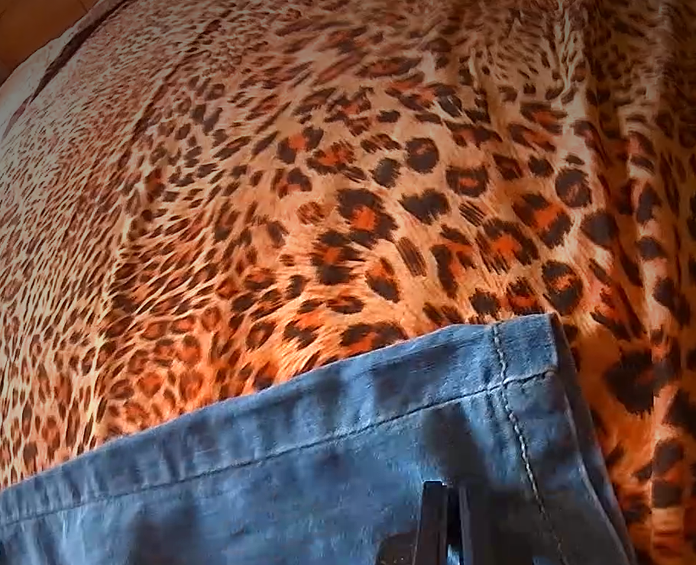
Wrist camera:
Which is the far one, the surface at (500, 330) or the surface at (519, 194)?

the surface at (519, 194)

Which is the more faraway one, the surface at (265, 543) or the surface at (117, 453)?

the surface at (117, 453)

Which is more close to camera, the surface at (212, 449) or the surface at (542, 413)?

the surface at (542, 413)

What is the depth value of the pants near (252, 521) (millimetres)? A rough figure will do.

roughly 136 millimetres

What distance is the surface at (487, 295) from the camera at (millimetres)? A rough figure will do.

roughly 152 millimetres

